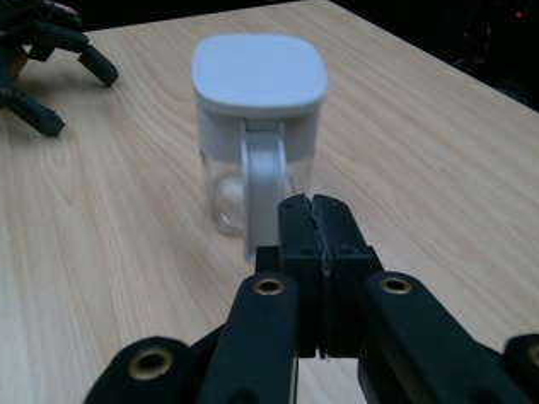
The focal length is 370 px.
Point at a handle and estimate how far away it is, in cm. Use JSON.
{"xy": [263, 132], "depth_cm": 18.4}
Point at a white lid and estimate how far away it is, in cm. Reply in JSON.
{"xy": [258, 70], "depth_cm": 19.4}
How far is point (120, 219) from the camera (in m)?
0.272
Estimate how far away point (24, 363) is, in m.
0.197
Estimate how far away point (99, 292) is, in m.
0.230
